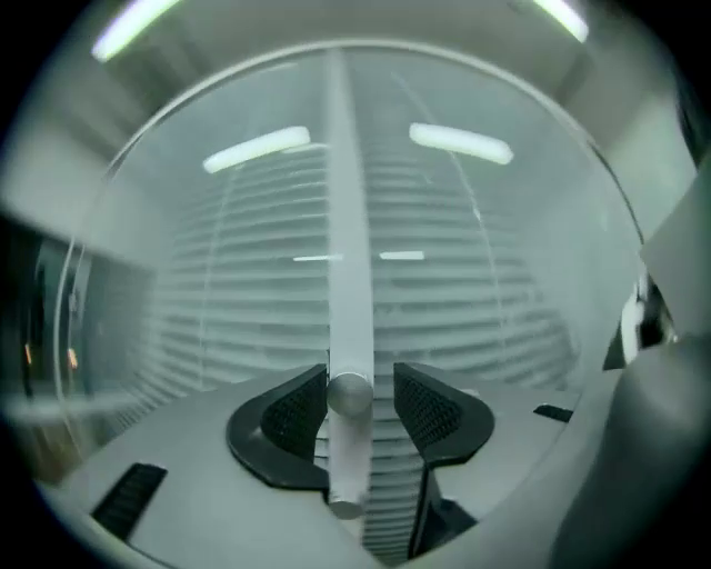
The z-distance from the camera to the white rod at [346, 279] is 4.8 in.
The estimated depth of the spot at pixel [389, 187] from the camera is 7.4 in.
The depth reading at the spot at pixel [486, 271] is 6.5 in.
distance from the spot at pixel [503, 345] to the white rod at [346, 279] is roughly 7.4 in
